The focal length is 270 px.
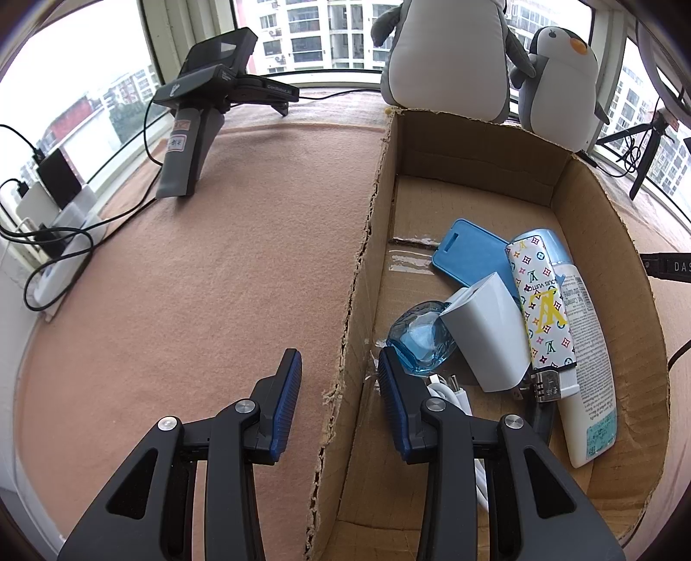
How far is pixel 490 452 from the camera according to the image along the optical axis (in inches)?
2.40

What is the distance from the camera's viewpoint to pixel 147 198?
0.202 metres

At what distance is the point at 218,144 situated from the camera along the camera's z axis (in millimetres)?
241

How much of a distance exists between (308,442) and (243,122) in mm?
338

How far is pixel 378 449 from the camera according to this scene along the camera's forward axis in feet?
0.307

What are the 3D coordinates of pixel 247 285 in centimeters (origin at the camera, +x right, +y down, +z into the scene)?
(-5.3, -0.1, 14.3)

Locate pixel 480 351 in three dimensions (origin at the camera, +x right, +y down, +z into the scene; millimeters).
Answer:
(53, 25, 91)

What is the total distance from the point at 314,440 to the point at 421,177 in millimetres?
181

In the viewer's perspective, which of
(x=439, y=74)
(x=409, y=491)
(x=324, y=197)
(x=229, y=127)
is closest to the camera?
(x=409, y=491)

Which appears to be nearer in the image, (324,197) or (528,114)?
(324,197)

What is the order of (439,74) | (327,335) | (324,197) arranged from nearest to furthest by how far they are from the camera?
(327,335) → (324,197) → (439,74)

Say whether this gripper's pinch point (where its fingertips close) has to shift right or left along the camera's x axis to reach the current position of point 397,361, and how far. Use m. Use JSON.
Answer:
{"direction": "right", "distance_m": 0.021}

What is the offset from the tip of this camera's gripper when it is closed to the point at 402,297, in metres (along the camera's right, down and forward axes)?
(0.030, -0.029, -0.001)

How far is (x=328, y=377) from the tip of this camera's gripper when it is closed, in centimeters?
1.8

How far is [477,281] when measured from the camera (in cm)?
11.8

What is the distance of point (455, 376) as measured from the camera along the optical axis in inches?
4.19

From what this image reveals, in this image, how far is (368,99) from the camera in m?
0.291

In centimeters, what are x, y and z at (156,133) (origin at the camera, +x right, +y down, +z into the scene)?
(-27.1, -22.3, 26.9)

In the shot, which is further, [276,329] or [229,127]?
[229,127]

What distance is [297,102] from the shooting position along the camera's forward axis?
0.966 feet

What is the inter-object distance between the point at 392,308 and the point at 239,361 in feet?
0.260

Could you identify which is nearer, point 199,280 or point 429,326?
point 429,326

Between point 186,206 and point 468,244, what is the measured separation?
208 millimetres

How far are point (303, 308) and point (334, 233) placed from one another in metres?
0.052

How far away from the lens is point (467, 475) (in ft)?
0.156

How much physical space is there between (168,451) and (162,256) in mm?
151

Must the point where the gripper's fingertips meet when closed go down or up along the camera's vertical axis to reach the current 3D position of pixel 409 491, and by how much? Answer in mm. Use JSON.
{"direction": "down", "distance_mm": 49}
